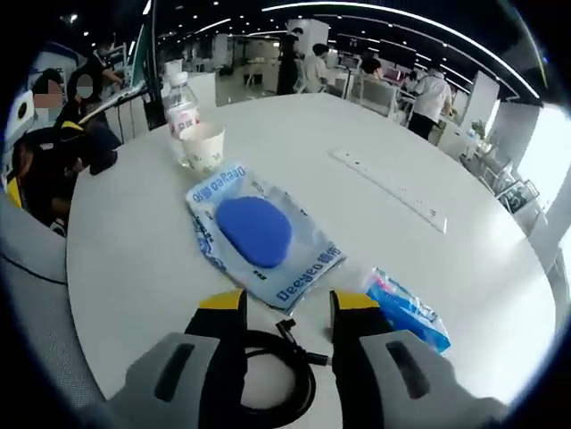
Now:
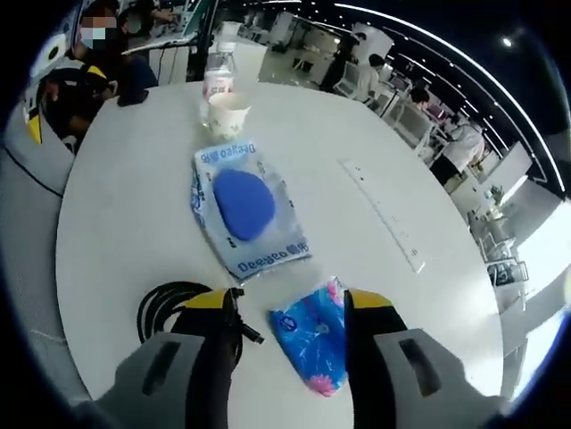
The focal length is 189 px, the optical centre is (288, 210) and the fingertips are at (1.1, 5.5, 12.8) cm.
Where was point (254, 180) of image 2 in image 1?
[256, 201]
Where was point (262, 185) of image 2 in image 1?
[266, 204]
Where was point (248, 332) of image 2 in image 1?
[315, 359]
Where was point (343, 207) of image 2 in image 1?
[352, 197]
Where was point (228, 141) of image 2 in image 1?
[214, 172]
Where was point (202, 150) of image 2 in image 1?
[192, 190]
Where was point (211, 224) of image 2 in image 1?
[230, 263]
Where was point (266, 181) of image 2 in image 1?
[268, 199]
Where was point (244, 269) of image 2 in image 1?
[285, 297]
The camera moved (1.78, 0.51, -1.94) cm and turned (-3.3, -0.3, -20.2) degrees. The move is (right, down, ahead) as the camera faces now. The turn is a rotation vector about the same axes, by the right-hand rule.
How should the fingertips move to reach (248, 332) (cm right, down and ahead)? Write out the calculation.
Same point in image 1: (315, 359)
Lens distortion: large, but it has little effect on this depth
Without the rotation = (315, 359) rotated by (3.3, 0.3, 20.2) degrees = (266, 343)
Disparity in x = 266 - 248 = 18 px
Pixels from centre = 266 - 288 = -22 px
Depth = (focal length · move right - pixels from centre · move ahead) / disparity = (189 · 1.78 - (-22) · (-1.94)) / 18 = (336.42 - 42.68) / 18 = 293.74 / 18 = 16.3 cm
Right of the camera ≈ -4.1 cm
Down from the camera ≈ 12.6 cm
From the fingertips = (right, down, depth) - fingertips = (-4.1, 12.6, 16.3) - (1.1, 5.5, 12.8) = (-5.2, 7.1, 3.5) cm
Between the fingers? no
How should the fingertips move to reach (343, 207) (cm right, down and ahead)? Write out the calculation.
Same point in image 1: (352, 197)
Lens distortion: too large to triangulate
Estimated depth ≈ 32.1 cm
Right of the camera ≈ 9.6 cm
Down from the camera ≈ -0.5 cm
From the fingertips = (right, down, depth) - fingertips = (9.6, -0.5, 32.1) - (1.1, 5.5, 12.8) = (8.5, -6.0, 19.3) cm
Between the fingers? no
